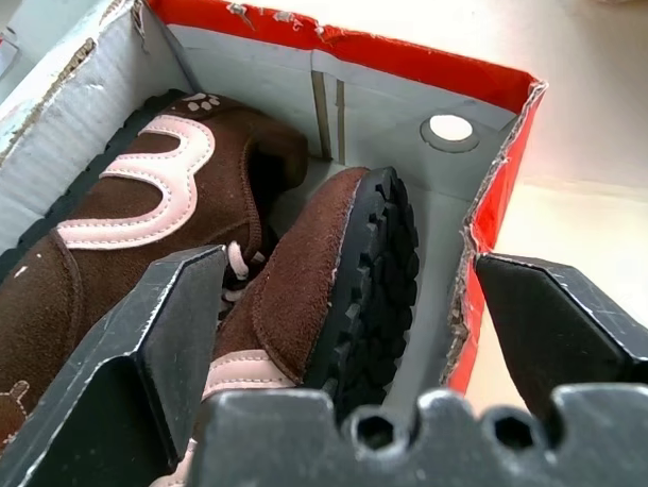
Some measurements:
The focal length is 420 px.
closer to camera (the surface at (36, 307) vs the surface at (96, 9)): surface at (36, 307)
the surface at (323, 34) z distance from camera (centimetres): 15
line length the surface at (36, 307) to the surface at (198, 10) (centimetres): 12
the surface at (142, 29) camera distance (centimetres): 16
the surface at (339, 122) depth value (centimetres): 18
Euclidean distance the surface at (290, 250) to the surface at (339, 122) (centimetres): 7
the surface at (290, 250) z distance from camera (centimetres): 14
